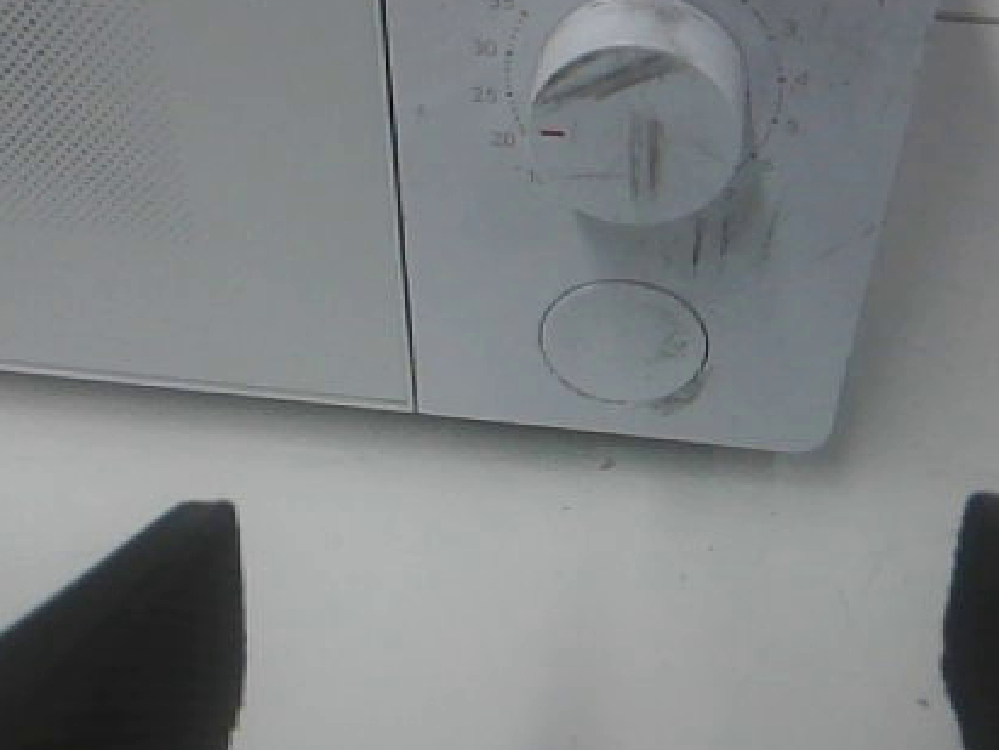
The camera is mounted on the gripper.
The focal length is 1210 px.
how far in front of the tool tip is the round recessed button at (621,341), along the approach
Still 0.130 m.
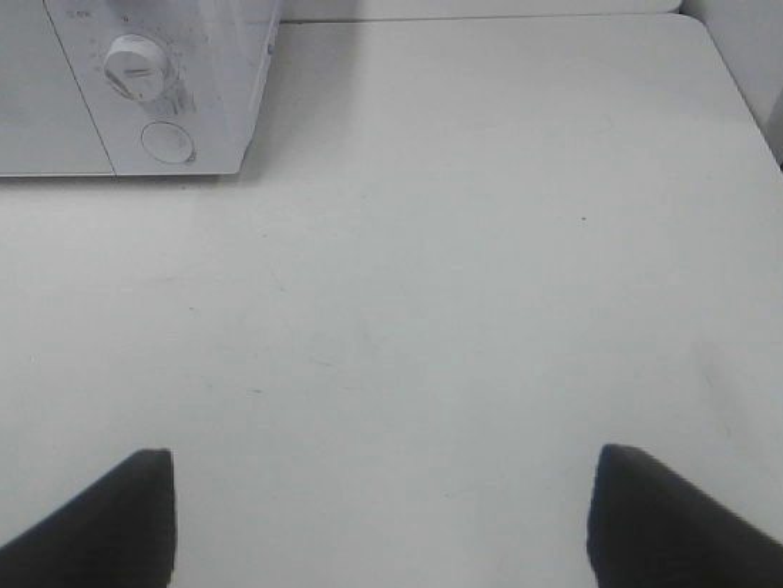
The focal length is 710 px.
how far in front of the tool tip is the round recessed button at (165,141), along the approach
Still 0.413 m.
